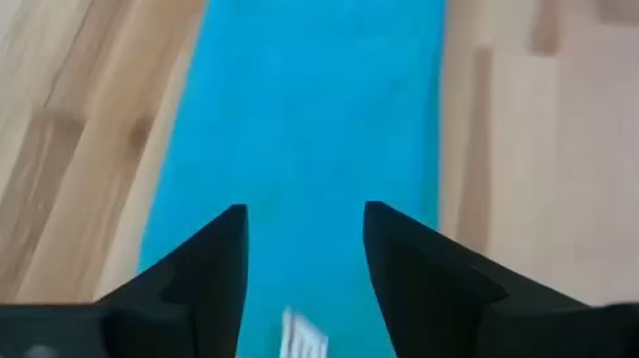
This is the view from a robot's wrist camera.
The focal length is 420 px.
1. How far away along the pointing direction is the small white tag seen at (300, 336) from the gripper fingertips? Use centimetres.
The small white tag seen at (300, 336): 6.4 centimeters.
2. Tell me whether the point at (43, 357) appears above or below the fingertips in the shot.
The point at (43, 357) appears below the fingertips in the shot.
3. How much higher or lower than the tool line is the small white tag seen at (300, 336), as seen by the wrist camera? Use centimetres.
Approximately 10.0 centimeters down.
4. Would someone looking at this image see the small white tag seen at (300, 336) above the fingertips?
No.
